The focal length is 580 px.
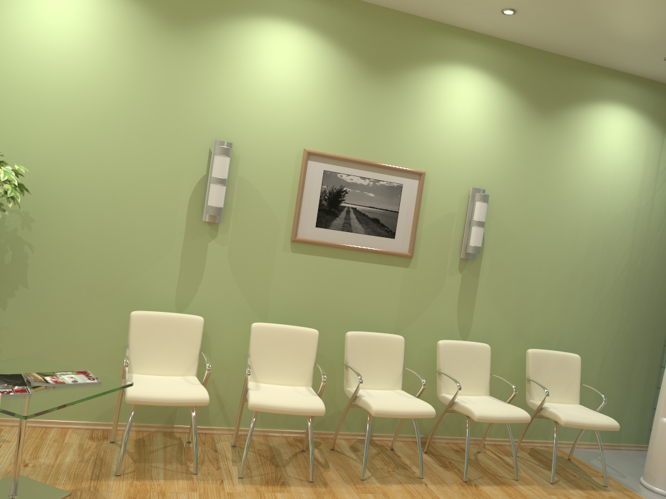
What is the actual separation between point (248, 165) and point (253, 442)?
6.60 ft

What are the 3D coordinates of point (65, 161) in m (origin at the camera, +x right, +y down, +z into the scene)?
(-1.78, -0.59, 3.84)

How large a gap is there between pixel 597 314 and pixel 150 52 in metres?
4.25

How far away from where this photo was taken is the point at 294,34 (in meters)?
4.21

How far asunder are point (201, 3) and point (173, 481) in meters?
3.14

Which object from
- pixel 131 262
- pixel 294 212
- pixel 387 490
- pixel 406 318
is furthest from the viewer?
pixel 406 318

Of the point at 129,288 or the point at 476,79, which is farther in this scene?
the point at 476,79

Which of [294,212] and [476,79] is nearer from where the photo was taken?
[294,212]

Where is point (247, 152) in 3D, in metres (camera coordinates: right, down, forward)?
(-0.62, -0.70, 4.17)

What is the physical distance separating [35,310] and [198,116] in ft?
5.61

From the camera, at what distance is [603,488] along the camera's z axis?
428 centimetres

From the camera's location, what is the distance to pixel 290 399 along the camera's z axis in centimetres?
367

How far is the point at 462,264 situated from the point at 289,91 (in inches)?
76.7

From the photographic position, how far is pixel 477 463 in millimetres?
4417

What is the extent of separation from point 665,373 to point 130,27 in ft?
15.3

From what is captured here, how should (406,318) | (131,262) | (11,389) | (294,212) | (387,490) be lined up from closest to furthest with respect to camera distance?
(11,389) < (387,490) < (131,262) < (294,212) < (406,318)

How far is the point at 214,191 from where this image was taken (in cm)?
399

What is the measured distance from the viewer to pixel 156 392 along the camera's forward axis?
3427 millimetres

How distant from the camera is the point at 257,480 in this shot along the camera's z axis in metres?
3.58

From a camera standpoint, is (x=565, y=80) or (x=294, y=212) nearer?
(x=294, y=212)

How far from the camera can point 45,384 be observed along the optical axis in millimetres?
2879

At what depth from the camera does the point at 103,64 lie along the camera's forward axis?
3867mm

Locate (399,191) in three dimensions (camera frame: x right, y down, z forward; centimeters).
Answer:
(52, -45, 453)
